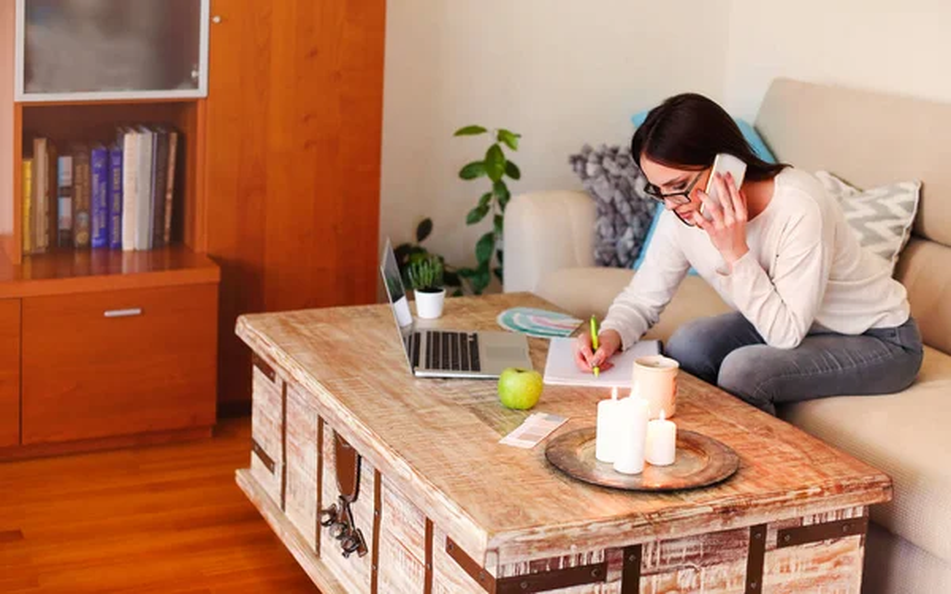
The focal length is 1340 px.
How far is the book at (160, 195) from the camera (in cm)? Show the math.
Endpoints: (162, 129), (156, 247)
Actual size ≈ 30.0 cm
Size in pixels = sqrt((162 - 156)^2 + (247 - 129)^2) = 118 px
Depth = focal length * actual size / size in pixels = 1340 * 30.0 / 118 = 340.7 cm
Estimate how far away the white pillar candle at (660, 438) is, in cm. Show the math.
Endpoints: (662, 409), (659, 466)
Actual size ≈ 8.4 cm
Size in pixels = sqrt((662 - 659)^2 + (466 - 409)^2) = 57 px
Depth = focal length * actual size / size in pixels = 1340 * 8.4 / 57 = 197.5 cm
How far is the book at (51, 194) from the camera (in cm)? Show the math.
Endpoints: (51, 141), (51, 250)
Actual size ≈ 26.9 cm
Size in pixels = 250 - 141 = 109 px
Depth = focal length * actual size / size in pixels = 1340 * 26.9 / 109 = 330.7 cm
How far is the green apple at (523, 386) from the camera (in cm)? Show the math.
Endpoints: (497, 389), (543, 389)
Actual size ≈ 7.7 cm
Size in pixels = 543 - 497 = 46 px
Depth = focal length * actual size / size in pixels = 1340 * 7.7 / 46 = 224.3 cm
